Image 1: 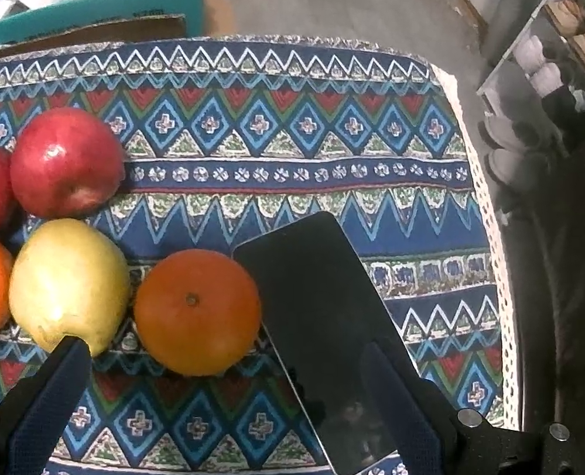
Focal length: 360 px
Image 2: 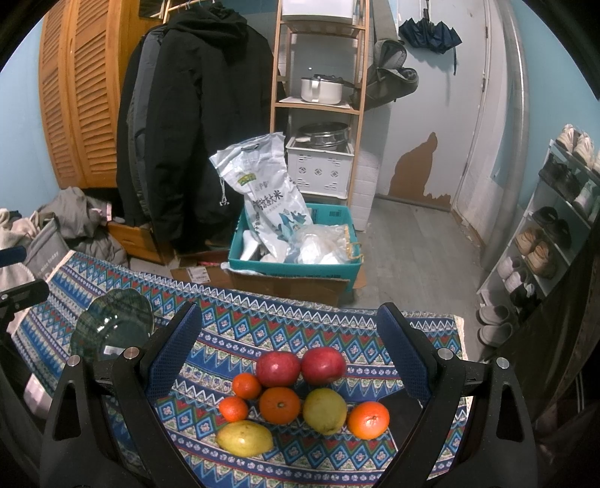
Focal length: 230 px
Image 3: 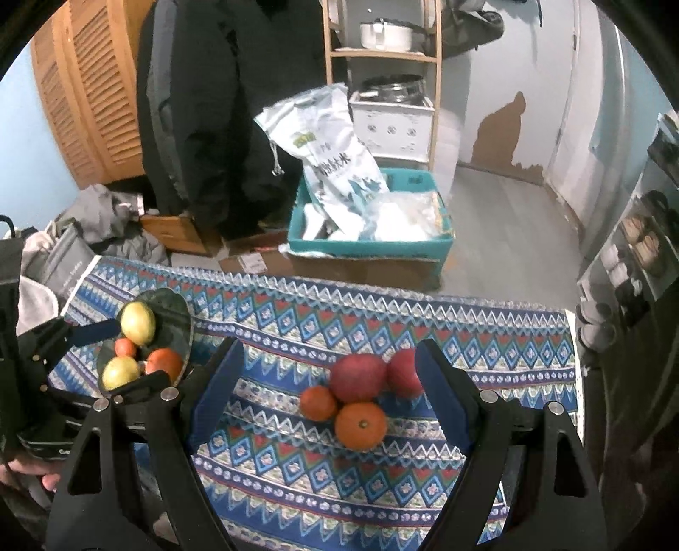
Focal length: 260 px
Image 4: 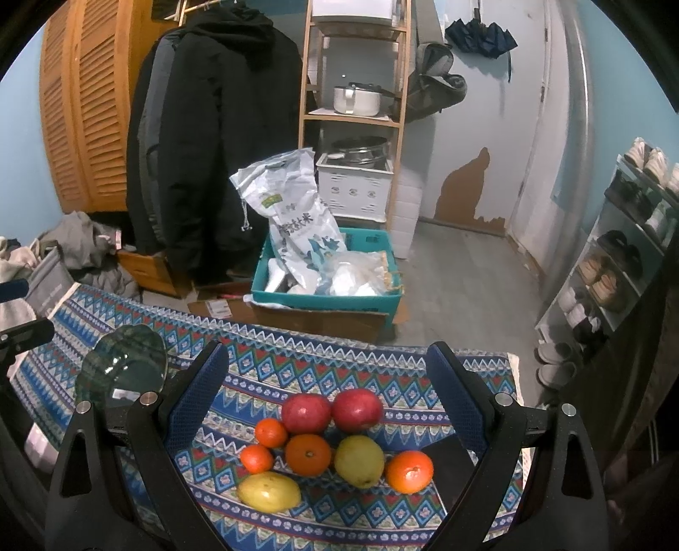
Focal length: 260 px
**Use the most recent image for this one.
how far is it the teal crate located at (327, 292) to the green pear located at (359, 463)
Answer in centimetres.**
40.4

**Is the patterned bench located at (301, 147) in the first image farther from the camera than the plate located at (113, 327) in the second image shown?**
no

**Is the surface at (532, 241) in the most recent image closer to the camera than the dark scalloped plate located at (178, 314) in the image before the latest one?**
no

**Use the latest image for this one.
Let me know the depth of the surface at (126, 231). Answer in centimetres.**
93.2

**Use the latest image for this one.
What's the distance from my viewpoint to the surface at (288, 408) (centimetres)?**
31.9

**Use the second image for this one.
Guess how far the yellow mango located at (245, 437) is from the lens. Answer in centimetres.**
22.1

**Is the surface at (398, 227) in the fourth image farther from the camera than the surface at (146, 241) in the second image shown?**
yes

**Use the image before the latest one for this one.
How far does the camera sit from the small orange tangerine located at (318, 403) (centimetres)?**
28.6

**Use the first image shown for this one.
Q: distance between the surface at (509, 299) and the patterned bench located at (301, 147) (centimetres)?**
19.2

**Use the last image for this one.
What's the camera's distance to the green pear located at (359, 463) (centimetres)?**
26.6

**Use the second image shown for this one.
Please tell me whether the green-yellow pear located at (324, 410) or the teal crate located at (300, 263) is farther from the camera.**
teal crate

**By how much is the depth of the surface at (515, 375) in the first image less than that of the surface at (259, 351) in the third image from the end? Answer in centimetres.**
18.1

